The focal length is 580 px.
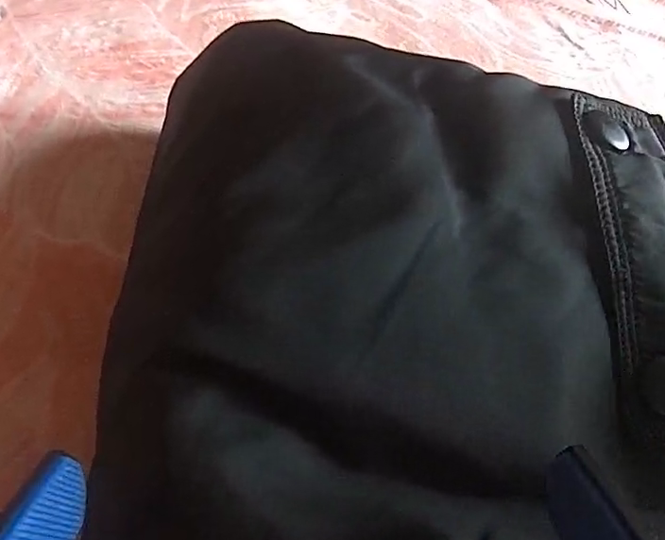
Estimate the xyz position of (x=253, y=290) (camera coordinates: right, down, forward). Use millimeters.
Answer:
(-20, 5, 143)

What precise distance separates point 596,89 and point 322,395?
352mm

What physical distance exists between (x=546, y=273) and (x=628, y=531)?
3.26 inches

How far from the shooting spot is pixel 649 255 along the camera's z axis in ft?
0.511

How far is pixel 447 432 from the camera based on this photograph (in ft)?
0.419

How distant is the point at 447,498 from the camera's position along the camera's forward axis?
123mm

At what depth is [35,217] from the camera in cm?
23.6

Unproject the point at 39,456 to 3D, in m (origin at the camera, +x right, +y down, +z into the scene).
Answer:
(-0.106, 0.068, 0.182)

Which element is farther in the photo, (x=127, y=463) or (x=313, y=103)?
(x=313, y=103)

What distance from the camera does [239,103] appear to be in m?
0.181

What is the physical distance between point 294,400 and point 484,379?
0.046 m

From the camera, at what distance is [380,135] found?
0.165 metres

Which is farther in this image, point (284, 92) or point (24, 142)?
point (24, 142)

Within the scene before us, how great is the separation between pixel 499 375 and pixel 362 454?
38 millimetres

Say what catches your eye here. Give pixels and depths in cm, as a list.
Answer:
- black padded pants [392,361]: 13.4 cm

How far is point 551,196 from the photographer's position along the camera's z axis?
163mm

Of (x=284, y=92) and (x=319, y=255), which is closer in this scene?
(x=319, y=255)

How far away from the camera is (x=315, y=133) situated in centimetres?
16.7
